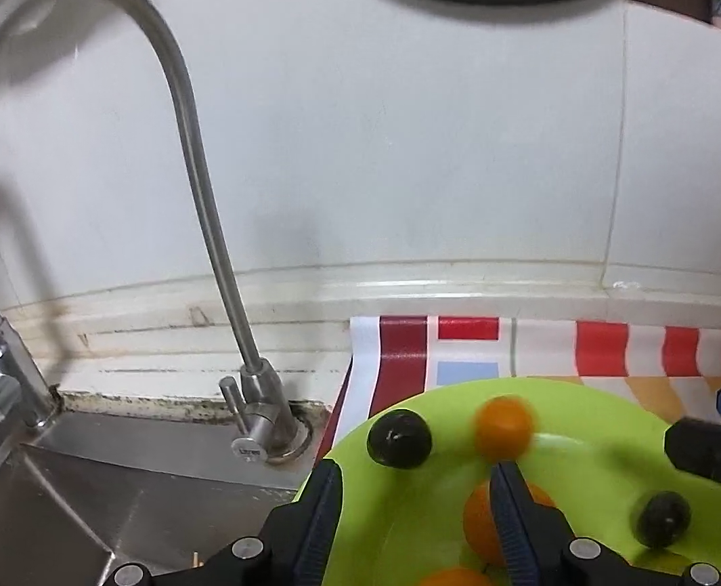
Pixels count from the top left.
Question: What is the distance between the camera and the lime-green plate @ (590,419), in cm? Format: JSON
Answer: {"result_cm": 19.2}

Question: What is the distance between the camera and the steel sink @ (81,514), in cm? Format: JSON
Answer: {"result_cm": 21.8}

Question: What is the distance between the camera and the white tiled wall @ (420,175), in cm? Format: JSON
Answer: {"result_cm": 25.5}

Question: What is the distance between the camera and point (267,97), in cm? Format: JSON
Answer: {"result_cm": 24.4}

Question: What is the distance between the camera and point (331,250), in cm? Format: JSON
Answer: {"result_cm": 29.1}

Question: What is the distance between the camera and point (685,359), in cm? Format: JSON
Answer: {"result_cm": 23.5}

